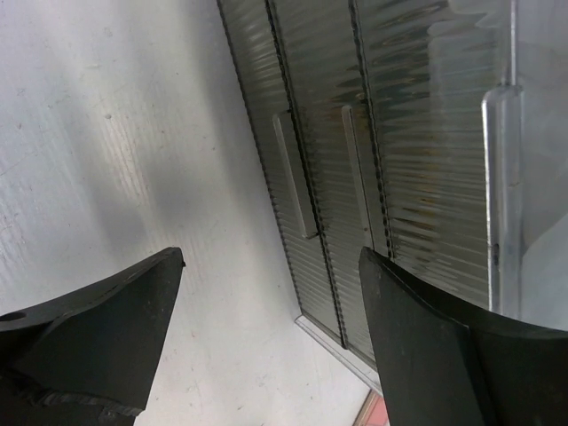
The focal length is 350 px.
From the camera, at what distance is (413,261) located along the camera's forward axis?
14.0 cm

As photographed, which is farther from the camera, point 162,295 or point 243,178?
point 243,178

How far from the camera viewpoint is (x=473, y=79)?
0.299 feet

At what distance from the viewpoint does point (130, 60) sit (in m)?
0.178

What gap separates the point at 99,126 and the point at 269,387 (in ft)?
0.714

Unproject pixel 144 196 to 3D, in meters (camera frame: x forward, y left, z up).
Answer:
(0.195, 0.079, 0.012)

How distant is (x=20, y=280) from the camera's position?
0.173 meters

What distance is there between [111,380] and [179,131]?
141mm

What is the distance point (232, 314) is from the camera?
23.9cm

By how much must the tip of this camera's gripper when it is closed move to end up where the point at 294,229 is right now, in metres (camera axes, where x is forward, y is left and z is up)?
(0.073, -0.013, 0.009)

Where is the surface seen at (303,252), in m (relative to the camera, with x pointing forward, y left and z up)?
(0.222, -0.013, -0.022)

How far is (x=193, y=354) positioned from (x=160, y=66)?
17.8cm

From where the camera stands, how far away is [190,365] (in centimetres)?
23.0

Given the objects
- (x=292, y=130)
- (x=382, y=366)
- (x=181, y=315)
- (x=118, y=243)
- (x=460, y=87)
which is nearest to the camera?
(x=460, y=87)

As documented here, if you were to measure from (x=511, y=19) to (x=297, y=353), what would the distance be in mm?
255

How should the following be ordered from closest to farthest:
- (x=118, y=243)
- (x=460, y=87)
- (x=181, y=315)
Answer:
(x=460, y=87), (x=118, y=243), (x=181, y=315)

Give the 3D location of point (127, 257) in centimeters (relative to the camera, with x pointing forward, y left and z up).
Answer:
(19.7, 8.9, -2.2)

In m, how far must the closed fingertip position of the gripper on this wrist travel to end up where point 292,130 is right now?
0.064

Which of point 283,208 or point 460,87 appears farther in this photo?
point 283,208

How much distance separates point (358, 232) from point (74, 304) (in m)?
0.117

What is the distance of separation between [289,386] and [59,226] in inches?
8.11

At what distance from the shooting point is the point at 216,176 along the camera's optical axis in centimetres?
21.3

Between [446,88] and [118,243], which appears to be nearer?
[446,88]

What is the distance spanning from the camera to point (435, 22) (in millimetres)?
94

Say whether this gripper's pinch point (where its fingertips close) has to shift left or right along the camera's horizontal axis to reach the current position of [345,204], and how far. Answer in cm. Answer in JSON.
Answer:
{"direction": "right", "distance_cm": 3.5}

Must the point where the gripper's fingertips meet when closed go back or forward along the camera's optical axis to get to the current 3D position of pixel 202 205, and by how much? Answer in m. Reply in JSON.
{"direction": "forward", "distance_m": 0.063}

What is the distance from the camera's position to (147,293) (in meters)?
0.115
